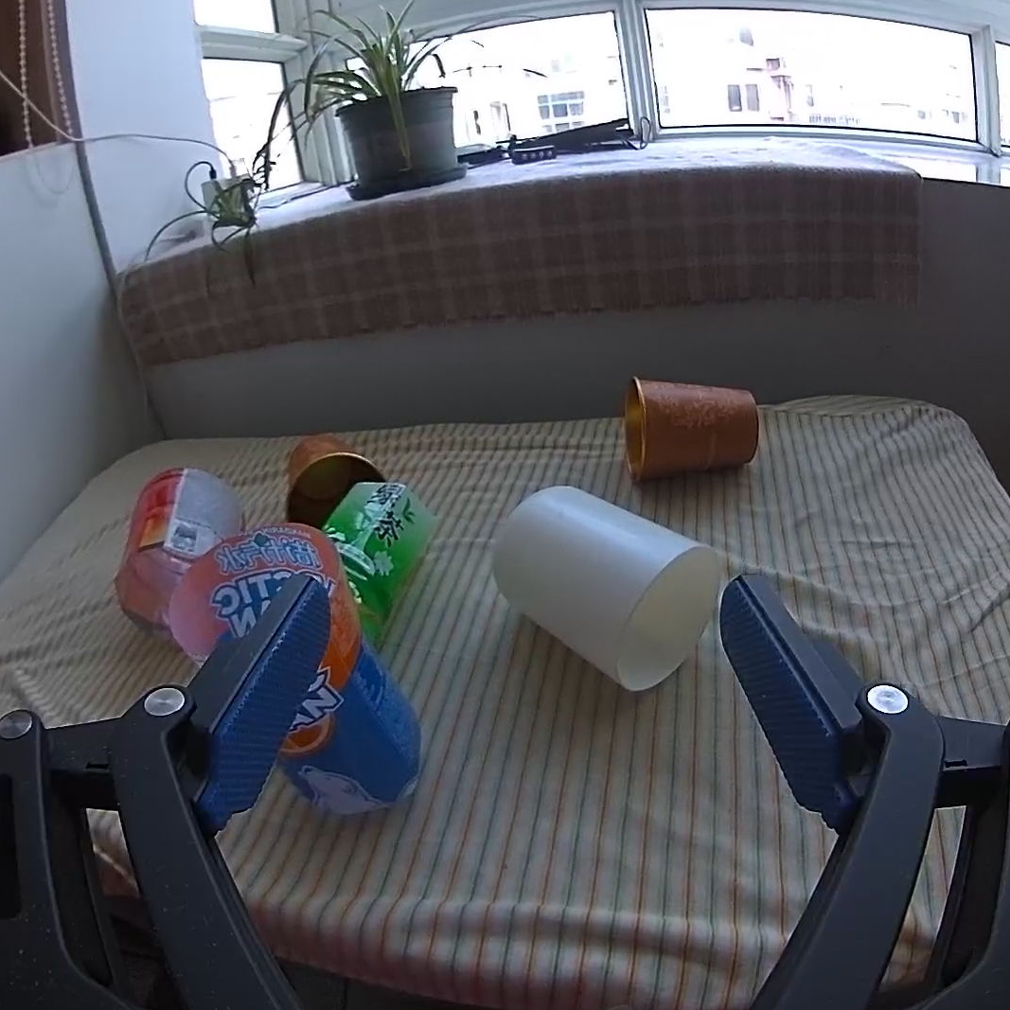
- For someone standing in front of the camera and facing it, is the orange cup located at column 693, row 428 to their right or left?
- left
- Suppose the image is mirrored across its horizontal midline. Is the orange cup located at column 693, row 428 then right or left of centre?
- right
- If the picture loses rows of pixels from its top, does the orange cup located at column 693, row 428 outlast the white cup located at column 608, row 599?
- no
